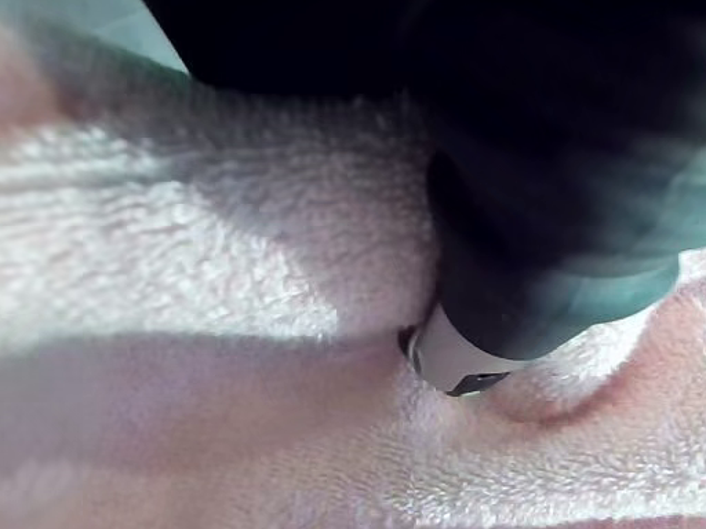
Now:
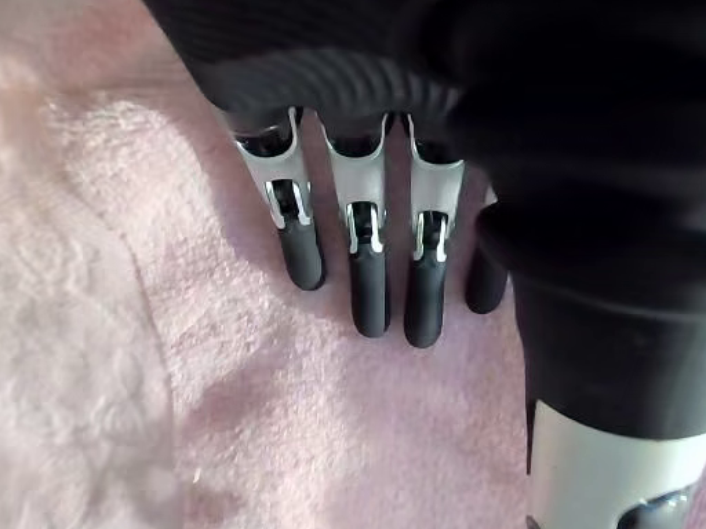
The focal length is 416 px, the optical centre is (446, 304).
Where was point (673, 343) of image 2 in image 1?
on the gripper
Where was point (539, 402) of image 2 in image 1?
on the gripper
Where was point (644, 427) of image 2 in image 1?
on the gripper
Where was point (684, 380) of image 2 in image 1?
moved
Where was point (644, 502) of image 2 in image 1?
moved
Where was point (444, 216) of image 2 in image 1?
moved
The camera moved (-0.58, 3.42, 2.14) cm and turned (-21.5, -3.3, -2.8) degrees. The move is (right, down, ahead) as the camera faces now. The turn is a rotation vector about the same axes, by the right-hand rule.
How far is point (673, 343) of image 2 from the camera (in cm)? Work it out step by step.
Same point in image 1: it moves with the camera, so can't triangulate
Depth by eye ~ 6.5 cm
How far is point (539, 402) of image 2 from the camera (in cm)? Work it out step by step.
Same point in image 1: it moves with the camera, so can't triangulate
Depth by eye ~ 8.7 cm
